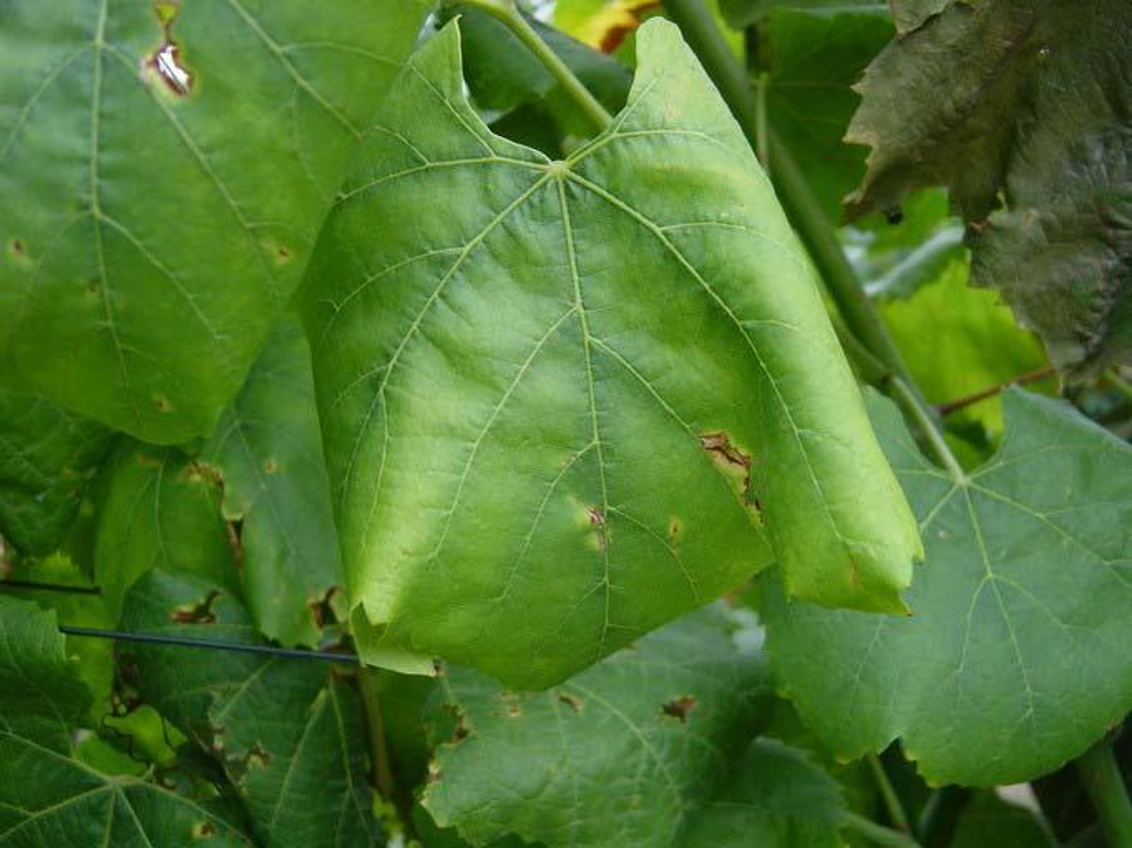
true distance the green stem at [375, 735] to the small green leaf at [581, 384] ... 15.5 cm
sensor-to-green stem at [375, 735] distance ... 52.4 cm
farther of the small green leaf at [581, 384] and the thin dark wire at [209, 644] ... the thin dark wire
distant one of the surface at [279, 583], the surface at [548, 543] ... the surface at [279, 583]
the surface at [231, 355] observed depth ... 41.6 cm
